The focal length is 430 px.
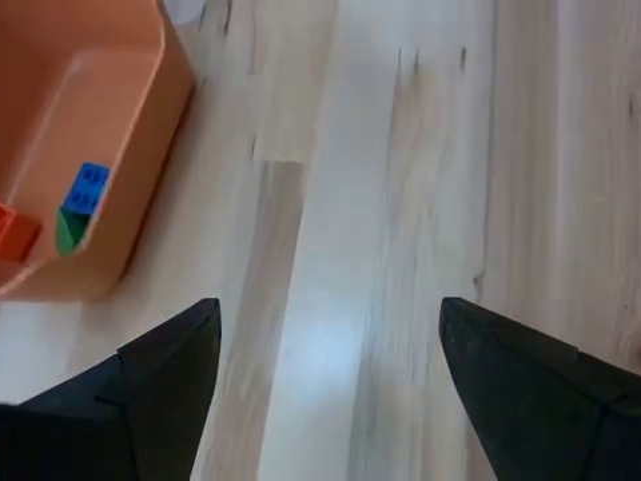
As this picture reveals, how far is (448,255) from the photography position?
0.229m

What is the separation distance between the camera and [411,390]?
21.3cm

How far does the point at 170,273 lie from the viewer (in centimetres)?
25.6

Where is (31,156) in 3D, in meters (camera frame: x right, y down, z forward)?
(-0.210, -0.061, 0.298)

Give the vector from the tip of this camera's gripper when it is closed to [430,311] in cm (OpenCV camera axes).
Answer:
(5.3, 1.6, 11.3)

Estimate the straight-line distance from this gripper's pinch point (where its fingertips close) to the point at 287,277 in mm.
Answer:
133

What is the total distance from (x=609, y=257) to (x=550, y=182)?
0.149ft

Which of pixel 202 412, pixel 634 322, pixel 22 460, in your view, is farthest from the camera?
pixel 634 322

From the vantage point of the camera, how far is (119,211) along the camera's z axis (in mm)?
235

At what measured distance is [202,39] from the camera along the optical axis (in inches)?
11.97

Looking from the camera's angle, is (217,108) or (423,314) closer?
(423,314)

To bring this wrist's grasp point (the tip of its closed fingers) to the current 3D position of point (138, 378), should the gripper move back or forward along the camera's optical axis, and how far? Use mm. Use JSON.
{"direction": "back", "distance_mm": 47}

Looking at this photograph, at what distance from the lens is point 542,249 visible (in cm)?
22.1

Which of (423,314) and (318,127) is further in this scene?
(318,127)

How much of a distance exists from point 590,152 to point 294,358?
186 mm

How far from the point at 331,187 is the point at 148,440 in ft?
0.660

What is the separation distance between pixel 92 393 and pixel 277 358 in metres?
0.176

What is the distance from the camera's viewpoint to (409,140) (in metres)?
0.251

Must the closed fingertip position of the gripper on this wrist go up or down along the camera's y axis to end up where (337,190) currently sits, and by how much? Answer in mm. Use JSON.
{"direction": "up", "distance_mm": 49}

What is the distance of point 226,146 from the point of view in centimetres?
27.4

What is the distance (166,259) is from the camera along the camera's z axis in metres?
0.259

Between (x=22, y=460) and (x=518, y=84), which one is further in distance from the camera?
(x=518, y=84)

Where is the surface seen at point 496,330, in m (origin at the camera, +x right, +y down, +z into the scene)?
(0.034, 0.018, 0.087)

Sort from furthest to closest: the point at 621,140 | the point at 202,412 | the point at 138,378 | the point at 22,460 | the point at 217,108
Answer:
1. the point at 217,108
2. the point at 621,140
3. the point at 202,412
4. the point at 138,378
5. the point at 22,460

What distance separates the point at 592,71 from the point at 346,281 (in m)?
0.174

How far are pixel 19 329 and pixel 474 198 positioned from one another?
0.289 meters

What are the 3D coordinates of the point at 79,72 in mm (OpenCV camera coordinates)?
(-181, -126, 311)
